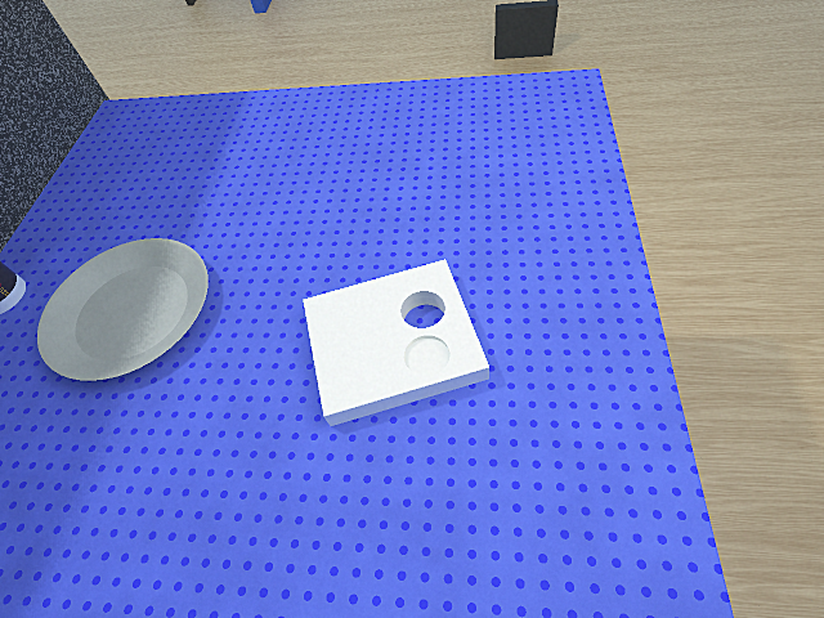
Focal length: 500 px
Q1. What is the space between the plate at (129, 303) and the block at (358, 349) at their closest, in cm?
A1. ~11.4 centimetres

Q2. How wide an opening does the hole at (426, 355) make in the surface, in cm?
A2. ~4.4 centimetres

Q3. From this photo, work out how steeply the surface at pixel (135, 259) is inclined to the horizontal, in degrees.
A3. ~27 degrees

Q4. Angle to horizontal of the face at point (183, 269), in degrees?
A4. ~26 degrees

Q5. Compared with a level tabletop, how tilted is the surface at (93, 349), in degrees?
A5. ~1 degree

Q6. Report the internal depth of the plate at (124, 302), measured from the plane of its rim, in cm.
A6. ~1.6 centimetres

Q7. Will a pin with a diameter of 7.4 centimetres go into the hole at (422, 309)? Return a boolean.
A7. False

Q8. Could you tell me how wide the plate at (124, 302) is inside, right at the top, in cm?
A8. ~18.9 centimetres

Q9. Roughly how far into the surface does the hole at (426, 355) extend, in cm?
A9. ~0.6 centimetres

